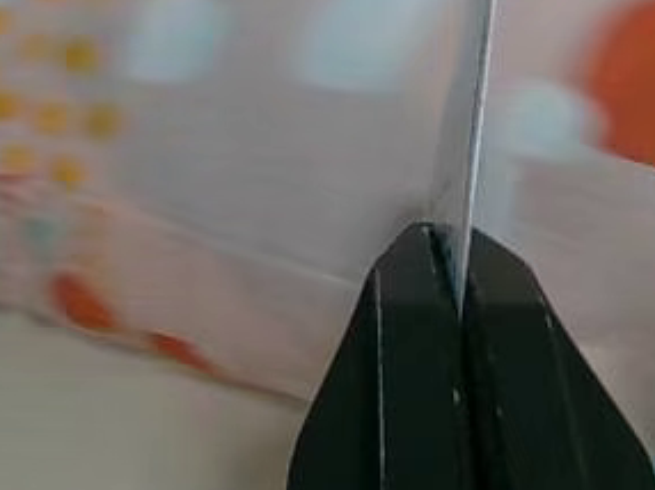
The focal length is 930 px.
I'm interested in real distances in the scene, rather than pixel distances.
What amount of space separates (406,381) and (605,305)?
158mm

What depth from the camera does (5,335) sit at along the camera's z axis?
0.430m

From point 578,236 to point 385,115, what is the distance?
0.065 metres

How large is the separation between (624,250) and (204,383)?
8.24 inches

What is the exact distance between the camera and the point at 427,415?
0.251 feet

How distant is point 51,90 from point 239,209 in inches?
3.75

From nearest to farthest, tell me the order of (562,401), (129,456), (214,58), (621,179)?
(562,401) < (621,179) < (214,58) < (129,456)

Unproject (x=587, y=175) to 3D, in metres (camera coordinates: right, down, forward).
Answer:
(0.065, -0.018, 0.226)

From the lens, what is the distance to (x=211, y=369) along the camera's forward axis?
322 millimetres

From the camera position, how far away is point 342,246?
0.262 m

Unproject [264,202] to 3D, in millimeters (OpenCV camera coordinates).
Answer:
(-19, -13, 276)

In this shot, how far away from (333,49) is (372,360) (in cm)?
19.7

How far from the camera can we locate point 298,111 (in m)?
0.271

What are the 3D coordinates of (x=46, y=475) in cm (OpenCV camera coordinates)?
(-11.5, 9.3, 39.6)

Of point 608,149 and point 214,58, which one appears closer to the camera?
point 608,149

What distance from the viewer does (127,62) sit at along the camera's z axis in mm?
309

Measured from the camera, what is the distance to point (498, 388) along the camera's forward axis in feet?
0.255

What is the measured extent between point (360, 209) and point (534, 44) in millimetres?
66

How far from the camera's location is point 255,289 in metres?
0.283

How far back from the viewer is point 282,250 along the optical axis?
0.274 m

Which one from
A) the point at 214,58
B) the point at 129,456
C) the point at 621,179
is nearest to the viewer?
the point at 621,179

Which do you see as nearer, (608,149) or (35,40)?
(608,149)

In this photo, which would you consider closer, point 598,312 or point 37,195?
point 598,312
